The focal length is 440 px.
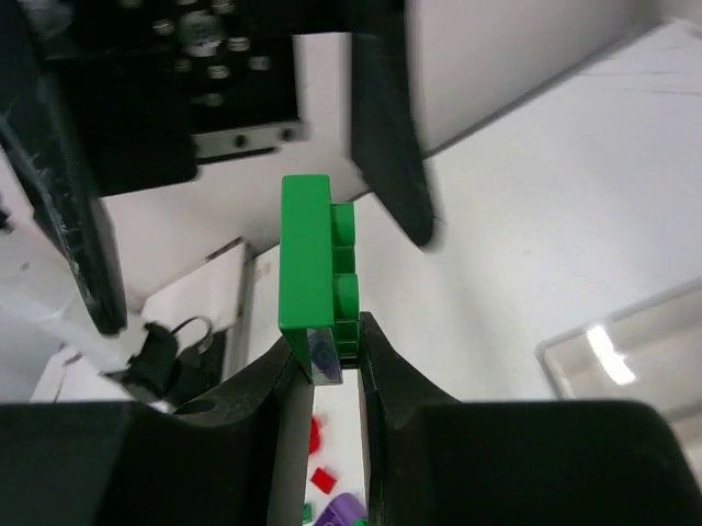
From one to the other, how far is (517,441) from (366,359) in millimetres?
70

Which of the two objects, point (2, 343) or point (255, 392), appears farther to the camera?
point (2, 343)

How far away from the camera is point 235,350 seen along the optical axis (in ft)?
2.129

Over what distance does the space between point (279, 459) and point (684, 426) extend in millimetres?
350

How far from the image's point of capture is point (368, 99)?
6.18 inches

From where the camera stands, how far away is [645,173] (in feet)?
1.447

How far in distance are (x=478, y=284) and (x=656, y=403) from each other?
197mm

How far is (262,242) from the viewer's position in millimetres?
854

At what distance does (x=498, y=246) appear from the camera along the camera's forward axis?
0.491 m

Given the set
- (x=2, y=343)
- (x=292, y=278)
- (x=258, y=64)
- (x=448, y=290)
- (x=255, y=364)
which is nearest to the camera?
(x=292, y=278)

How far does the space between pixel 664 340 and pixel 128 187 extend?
0.393m

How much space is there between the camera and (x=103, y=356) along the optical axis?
492 millimetres

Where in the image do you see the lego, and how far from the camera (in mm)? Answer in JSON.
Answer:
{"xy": [307, 263], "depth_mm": 78}

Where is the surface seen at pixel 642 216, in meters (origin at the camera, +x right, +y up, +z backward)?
(0.281, 0.048, -0.417)

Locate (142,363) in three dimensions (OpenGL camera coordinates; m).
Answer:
(-0.256, -0.118, -0.521)

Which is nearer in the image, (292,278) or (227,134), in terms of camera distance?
(292,278)

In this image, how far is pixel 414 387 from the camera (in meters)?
0.083

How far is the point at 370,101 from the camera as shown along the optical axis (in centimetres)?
15.6
